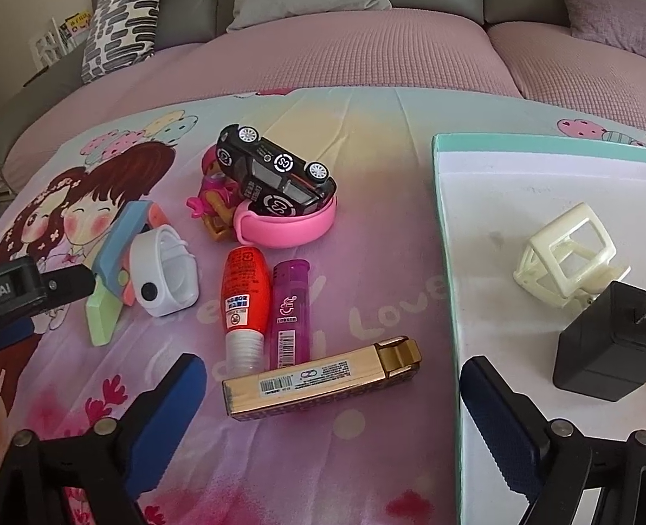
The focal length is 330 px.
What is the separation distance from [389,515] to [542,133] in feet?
0.951

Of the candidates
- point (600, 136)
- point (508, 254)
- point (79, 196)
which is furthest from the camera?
point (79, 196)

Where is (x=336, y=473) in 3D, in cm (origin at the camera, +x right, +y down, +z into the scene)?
(0.5, 8.8, 11.9)

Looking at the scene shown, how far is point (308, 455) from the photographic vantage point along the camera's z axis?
0.413 ft

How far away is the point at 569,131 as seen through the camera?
8.63 inches

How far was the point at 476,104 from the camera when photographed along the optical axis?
0.264m

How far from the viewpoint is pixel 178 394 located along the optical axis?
90mm

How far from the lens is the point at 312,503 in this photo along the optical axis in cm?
11.2

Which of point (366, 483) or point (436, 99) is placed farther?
point (436, 99)

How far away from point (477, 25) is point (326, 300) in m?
0.812

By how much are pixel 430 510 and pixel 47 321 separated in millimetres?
288

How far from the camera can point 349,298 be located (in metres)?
0.170

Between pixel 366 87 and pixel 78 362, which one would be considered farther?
pixel 366 87

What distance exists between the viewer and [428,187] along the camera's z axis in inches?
8.11

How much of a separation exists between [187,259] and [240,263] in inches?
1.84

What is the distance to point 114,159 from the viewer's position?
32.1 cm

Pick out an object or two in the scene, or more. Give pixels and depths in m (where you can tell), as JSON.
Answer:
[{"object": "pink band", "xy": [285, 229]}, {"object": "white round case", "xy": [167, 272]}, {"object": "black plug adapter", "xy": [611, 345], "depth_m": 0.078}, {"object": "pink mattress", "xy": [324, 48], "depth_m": 0.428}, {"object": "gold box", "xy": [318, 381], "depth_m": 0.123}, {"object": "blue-orange-green slider toy", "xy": [112, 271], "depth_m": 0.175}]

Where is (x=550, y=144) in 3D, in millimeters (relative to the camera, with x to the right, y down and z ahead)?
(151, -79, 174)
